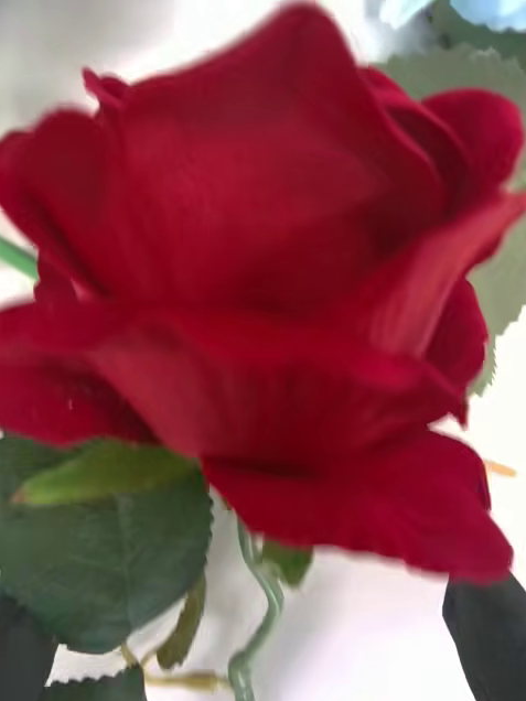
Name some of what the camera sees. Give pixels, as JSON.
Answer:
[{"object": "red flowers", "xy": [264, 309]}]

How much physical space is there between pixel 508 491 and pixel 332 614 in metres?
0.075

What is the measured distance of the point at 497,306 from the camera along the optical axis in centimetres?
13.3

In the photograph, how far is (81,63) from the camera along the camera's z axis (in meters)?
0.097

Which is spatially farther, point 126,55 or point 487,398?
point 487,398

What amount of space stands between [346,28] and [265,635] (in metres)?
0.176

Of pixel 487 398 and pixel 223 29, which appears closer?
pixel 223 29

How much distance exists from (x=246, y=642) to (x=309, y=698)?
36 millimetres

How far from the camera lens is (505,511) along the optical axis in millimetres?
153

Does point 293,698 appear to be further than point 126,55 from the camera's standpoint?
Yes

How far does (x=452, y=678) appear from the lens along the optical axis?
0.531 feet

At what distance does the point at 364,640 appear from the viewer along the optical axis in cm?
14.8

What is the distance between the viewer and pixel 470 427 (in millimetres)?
143

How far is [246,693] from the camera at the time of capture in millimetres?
138

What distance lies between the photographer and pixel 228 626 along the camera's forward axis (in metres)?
0.134

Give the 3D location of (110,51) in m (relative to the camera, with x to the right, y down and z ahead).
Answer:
(-0.035, -0.069, 0.099)

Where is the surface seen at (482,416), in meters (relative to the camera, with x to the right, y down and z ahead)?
(0.073, 0.022, 0.143)
